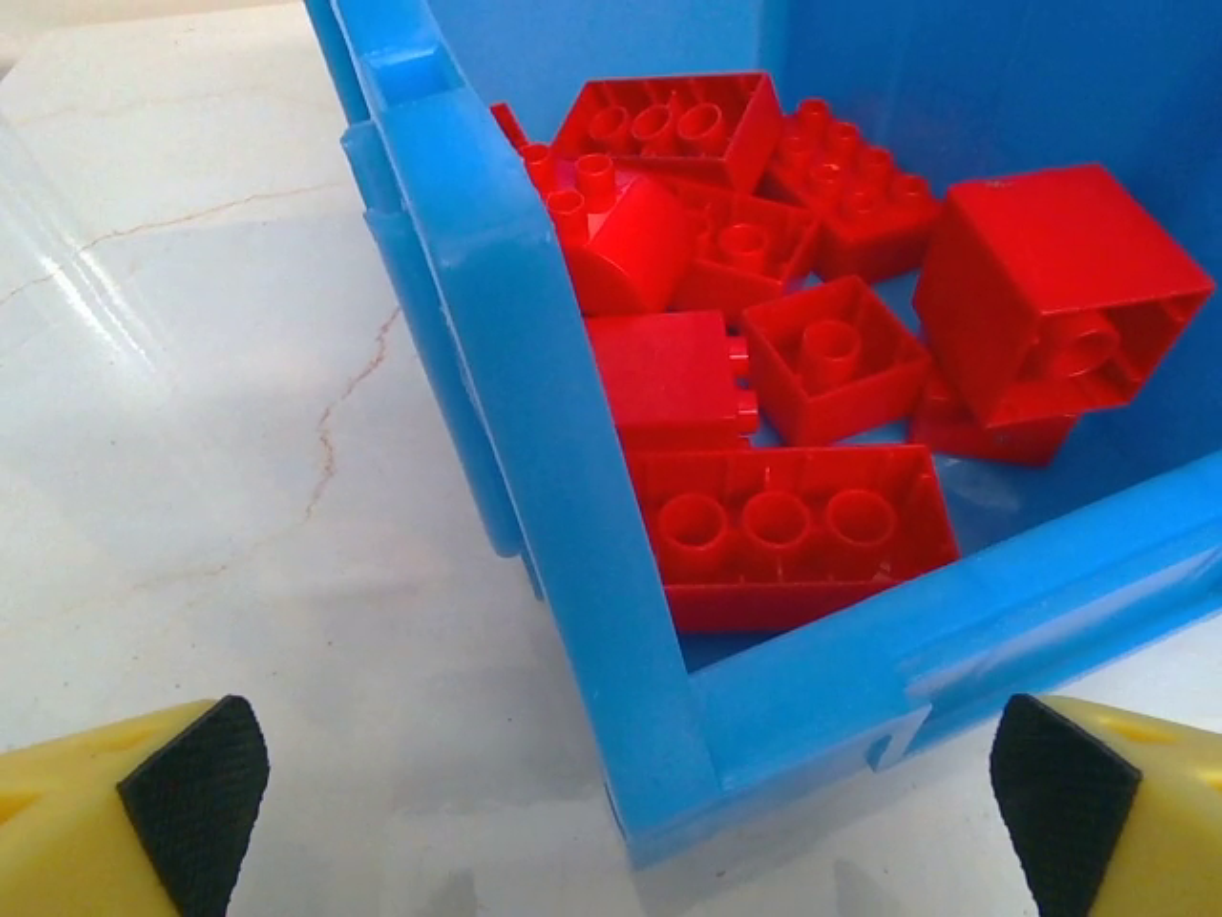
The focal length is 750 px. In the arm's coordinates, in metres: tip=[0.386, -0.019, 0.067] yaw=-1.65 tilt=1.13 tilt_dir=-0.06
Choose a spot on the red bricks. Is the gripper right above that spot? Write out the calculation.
Red bricks: at (795, 528)
Where the gripper would land: (624, 737)
Error right in the picture ≈ 0.032 m
Error up in the picture ≈ 0.049 m
Picture right, in the arm's axes = (cos(yaw), sin(yaw)) = (cos(-1.65), sin(-1.65)) = (-0.079, -0.997)
Picture up, in the arm's axes = (-sin(yaw), cos(yaw)) = (0.997, -0.079)
Move = error right * picture right + error up * picture up = 0.032 * (-0.079, -0.997) + 0.049 * (0.997, -0.079) = (0.046, -0.036) m
New position = tip + move = (0.386, -0.019) + (0.046, -0.036) = (0.432, -0.055) m
Distance to move = sqrt(0.046^2 + (-0.036)^2) = 0.058 m
Lined up (within 0.02 m)? 0.058 >= 0.02, so no
